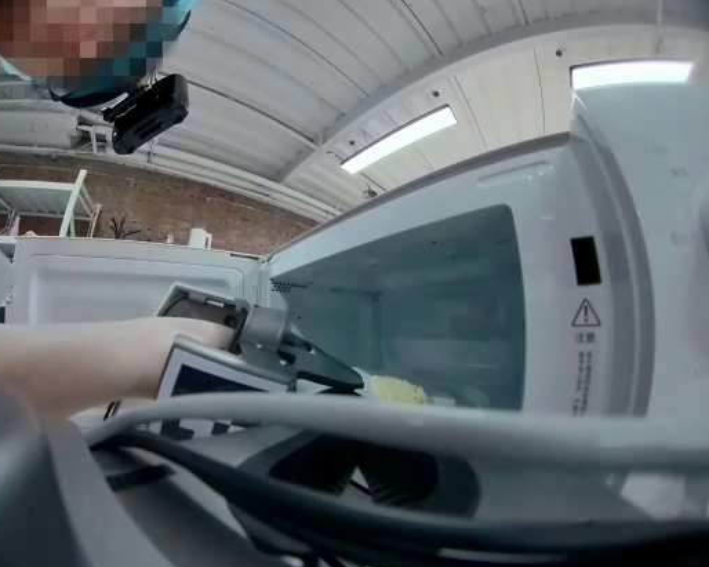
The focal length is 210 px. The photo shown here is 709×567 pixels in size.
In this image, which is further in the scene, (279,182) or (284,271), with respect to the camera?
(279,182)

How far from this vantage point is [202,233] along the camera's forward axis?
58.30 inches

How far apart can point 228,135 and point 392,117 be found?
5.234ft

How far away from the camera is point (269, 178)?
244.4cm

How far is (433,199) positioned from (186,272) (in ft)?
0.821

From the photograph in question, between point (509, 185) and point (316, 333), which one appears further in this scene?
point (316, 333)

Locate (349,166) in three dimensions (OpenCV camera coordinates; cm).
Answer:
(-4.7, -111.8, 185.9)

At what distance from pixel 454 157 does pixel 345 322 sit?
2.585 m

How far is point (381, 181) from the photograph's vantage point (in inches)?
102.28

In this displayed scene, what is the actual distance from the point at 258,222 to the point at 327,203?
115.6 cm

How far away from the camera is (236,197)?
2149 millimetres

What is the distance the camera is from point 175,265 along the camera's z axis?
18.9cm

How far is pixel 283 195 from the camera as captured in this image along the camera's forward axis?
2300mm

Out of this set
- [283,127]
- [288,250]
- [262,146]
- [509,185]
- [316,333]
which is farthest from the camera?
[262,146]

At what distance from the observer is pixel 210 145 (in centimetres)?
174.0

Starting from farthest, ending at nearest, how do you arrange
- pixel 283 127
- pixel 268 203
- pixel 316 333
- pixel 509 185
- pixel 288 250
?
pixel 268 203 → pixel 283 127 → pixel 316 333 → pixel 288 250 → pixel 509 185

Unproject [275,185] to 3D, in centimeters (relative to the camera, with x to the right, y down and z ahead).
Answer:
(-86.8, -108.9, 212.6)

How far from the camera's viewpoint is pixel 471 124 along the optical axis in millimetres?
1598

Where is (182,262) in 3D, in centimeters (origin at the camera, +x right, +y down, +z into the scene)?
(-19.1, -2.7, 19.4)

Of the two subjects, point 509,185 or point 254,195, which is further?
point 254,195

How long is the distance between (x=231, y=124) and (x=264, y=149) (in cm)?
44.8

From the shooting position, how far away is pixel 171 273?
0.610 ft

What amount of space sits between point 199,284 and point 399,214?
22.3 cm
